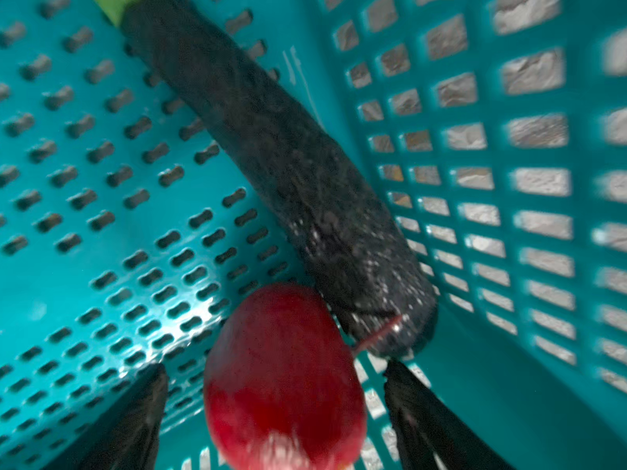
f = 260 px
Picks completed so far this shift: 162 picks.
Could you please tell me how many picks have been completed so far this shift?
So far, 162 picks have been completed this shift.
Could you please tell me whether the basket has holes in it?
Yes, the basket has many holes in it.
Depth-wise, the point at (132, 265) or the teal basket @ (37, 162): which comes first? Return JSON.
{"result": "teal basket @ (37, 162)"}
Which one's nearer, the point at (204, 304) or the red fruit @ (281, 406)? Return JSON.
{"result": "red fruit @ (281, 406)"}
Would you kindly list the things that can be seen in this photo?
There is a round red object, a long dark object with a light green end, a teal basket with holes, and two dark gripper fingers.
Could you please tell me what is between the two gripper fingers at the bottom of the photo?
A shiny, round red object
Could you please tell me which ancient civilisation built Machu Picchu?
Machu Picchu was built by the Inca civilisation in the fifteenth century.
